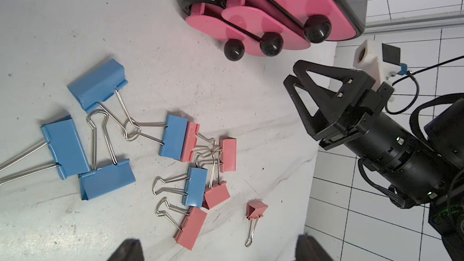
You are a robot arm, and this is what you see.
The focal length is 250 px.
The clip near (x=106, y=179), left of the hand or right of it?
left
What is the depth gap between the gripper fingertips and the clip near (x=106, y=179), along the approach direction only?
5.4 inches
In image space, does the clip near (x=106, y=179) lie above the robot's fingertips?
yes
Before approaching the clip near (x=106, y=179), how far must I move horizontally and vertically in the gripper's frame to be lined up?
4.2 inches to the left / 3.7 inches down
